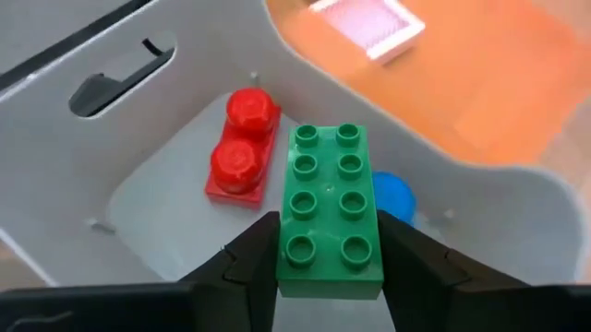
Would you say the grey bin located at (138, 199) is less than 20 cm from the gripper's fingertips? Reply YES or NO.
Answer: YES
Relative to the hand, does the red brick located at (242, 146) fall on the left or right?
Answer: Left
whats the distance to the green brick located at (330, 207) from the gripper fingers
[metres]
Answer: 0.016 m
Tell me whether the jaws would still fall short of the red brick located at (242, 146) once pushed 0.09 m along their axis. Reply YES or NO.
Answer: NO
